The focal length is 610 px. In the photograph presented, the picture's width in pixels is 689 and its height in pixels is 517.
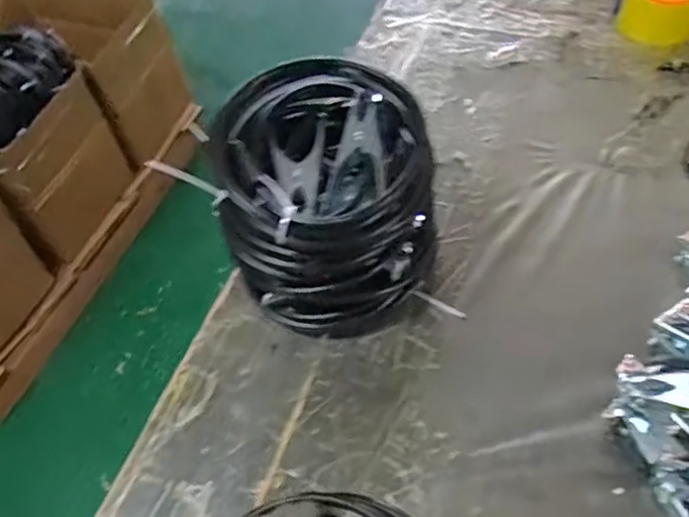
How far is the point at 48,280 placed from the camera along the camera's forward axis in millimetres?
1395

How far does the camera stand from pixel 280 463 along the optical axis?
529 mm

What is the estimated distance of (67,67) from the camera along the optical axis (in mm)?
1271

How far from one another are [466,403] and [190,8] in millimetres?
1869

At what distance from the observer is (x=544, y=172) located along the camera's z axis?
0.709 meters

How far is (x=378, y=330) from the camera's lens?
0.597m

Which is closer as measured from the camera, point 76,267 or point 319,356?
point 319,356

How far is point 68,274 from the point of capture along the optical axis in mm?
1444

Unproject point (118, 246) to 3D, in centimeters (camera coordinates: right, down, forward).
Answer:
(-57.7, -3.2, 156.0)

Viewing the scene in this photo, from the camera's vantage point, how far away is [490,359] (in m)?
0.578

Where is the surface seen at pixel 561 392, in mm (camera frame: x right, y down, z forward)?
(196, 121, 551)

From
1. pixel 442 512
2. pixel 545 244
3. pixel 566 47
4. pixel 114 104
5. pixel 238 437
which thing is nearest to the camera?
pixel 442 512

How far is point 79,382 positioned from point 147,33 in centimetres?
85.9

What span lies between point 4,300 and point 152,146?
54.0 cm

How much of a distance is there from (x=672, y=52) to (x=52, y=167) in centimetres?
116.0

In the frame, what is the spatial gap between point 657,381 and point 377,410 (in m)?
0.243

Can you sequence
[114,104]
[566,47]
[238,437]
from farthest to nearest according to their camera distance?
1. [114,104]
2. [566,47]
3. [238,437]

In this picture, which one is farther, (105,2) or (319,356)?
(105,2)

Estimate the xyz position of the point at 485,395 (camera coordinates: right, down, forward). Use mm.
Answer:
(128, 124, 555)

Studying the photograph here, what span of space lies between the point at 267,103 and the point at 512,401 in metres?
0.348

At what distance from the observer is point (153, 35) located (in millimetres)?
1495

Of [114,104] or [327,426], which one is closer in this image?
[327,426]

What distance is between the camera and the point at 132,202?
156.4cm
